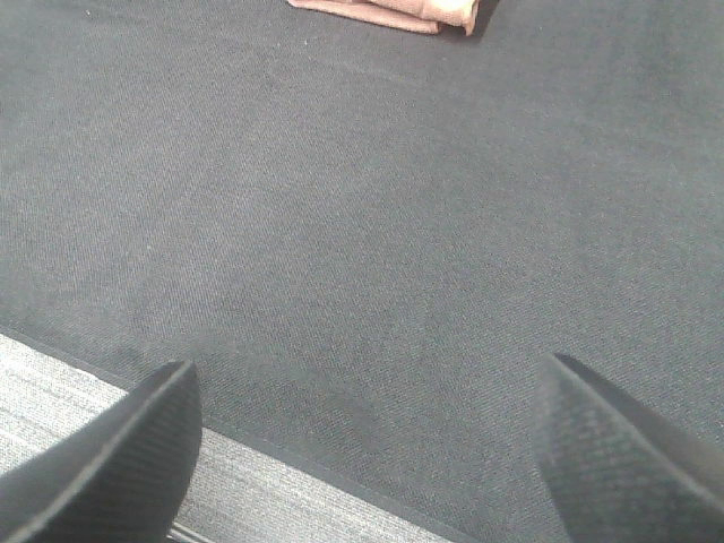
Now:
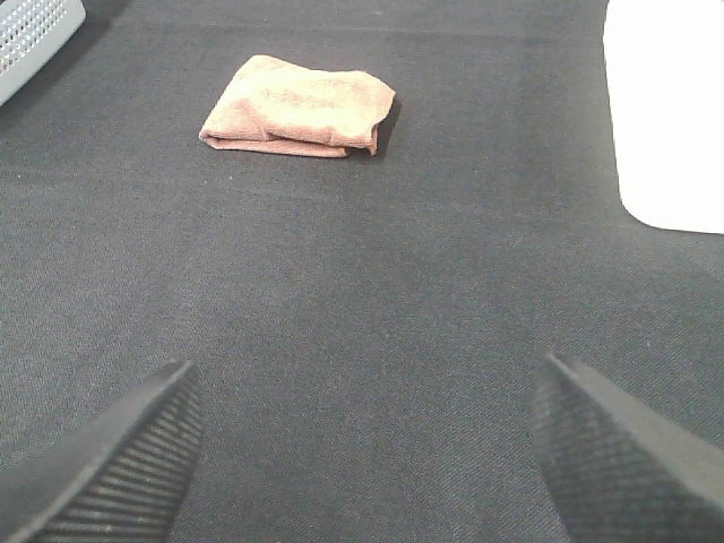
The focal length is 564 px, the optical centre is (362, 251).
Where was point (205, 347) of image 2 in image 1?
[260, 228]
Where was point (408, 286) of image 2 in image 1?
[483, 196]
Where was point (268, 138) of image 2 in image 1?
[353, 0]
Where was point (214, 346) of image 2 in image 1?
[270, 229]
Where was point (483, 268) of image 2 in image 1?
[572, 188]
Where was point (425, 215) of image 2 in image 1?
[517, 116]
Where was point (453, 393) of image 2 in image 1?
[511, 319]
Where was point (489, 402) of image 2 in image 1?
[549, 335]
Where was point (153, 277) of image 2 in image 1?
[215, 145]
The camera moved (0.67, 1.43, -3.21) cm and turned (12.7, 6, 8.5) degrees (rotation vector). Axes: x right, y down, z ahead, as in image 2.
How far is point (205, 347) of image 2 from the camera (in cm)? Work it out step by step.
In image 1: (260, 228)
Lens distortion: small
Corrected for the turn = (260, 228) rotated by (-12.7, -6, -8.5) degrees = (202, 376)
Parallax in y = 376 - 347 = 29 px
Pixels from centre = 376 - 251 = 125 px
Depth = (focal length × move down - pixels from centre × move ahead) / parallax = (564 × 1.43 - 125 × (-3.21)) / 29 = (806.52 - (-401.25)) / 29 = 1207.77 / 29 = 41.6 cm
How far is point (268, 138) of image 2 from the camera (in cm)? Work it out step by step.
In image 1: (353, 0)
Lens distortion: small
Corrected for the turn = (353, 0) rotated by (-12.7, -6, -8.5) degrees = (270, 144)
Parallax in y = 144 - 138 = 6 px, too small to triangulate
Depth ≈ 54.7 cm
